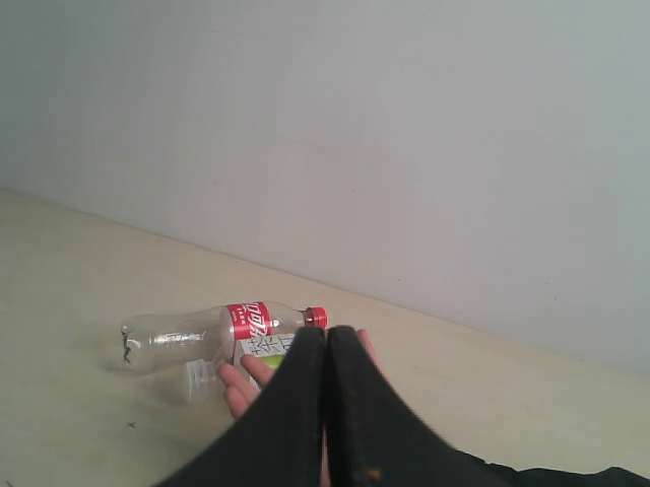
Is the white fruit label at [266, 350] at less than 30 centimetres from the camera? (yes/no)
No.
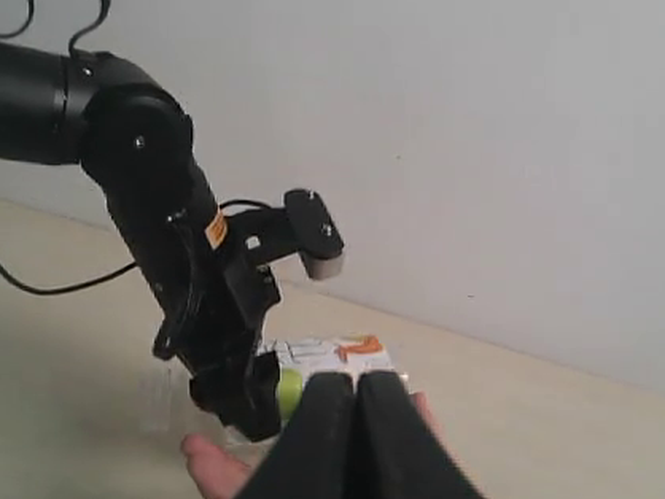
Is the pale wall at [560, 99] at less than 100 centimetres from the camera? (yes/no)
Yes.
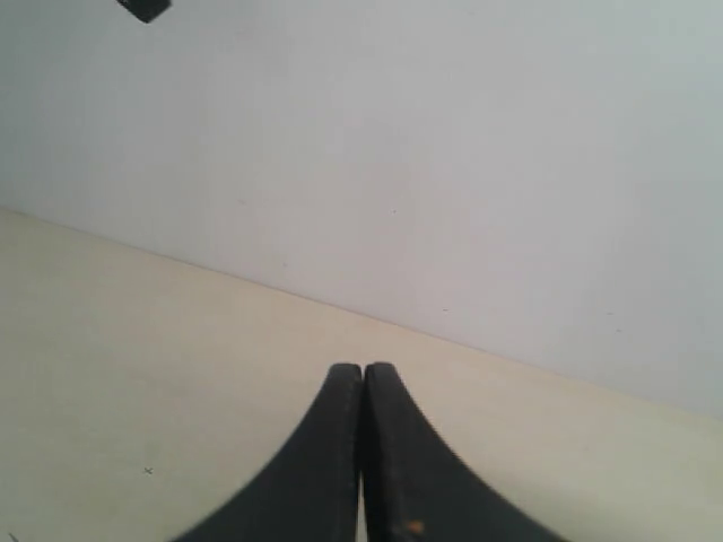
Is the pale wall at [452, 148] at less than 30 centimetres from the camera? (yes/no)
No.
